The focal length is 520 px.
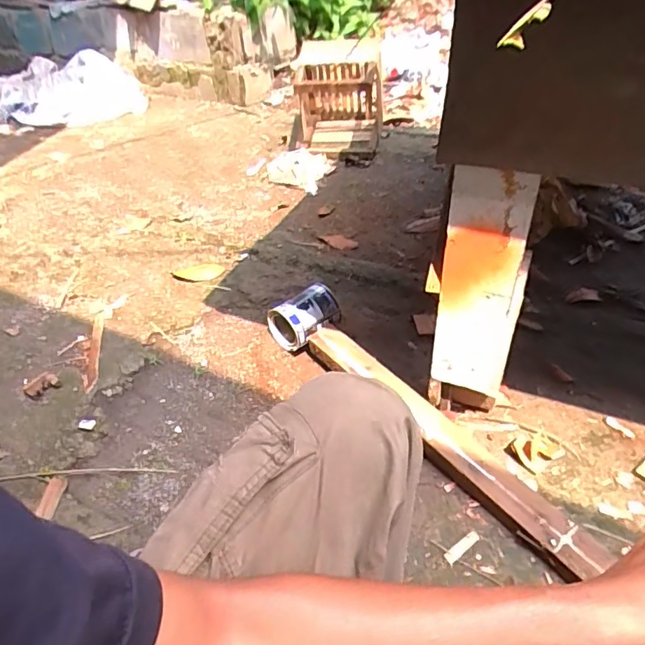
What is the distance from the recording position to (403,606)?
31.2cm

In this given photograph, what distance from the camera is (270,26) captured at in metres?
2.477

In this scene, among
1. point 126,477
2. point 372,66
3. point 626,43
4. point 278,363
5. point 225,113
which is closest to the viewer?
point 626,43

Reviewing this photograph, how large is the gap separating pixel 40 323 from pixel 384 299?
0.833m

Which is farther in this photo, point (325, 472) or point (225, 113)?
point (225, 113)

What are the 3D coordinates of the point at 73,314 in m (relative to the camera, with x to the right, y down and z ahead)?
(-0.612, -0.021, 1.247)

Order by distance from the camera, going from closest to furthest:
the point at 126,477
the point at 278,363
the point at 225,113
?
the point at 126,477 → the point at 278,363 → the point at 225,113

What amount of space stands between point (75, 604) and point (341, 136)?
6.559 feet

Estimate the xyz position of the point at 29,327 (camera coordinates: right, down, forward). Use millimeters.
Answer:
(-705, 11, 1219)

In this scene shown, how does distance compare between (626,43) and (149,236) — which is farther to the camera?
(149,236)

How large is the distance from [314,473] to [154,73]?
267.5 centimetres

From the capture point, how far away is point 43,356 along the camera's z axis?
3.707ft

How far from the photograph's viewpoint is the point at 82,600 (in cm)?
23.4

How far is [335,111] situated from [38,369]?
1.602 m

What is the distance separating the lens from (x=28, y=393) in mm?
1050

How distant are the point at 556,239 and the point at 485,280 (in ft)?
2.404

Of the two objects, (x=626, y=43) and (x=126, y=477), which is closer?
(x=626, y=43)

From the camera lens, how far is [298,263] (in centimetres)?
137.0

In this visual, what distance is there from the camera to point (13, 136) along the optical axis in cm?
217.4

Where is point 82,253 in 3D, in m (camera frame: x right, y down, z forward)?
(-0.683, -0.196, 1.447)

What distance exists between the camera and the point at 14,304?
1282mm

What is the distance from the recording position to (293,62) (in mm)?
2526

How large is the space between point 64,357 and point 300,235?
709mm
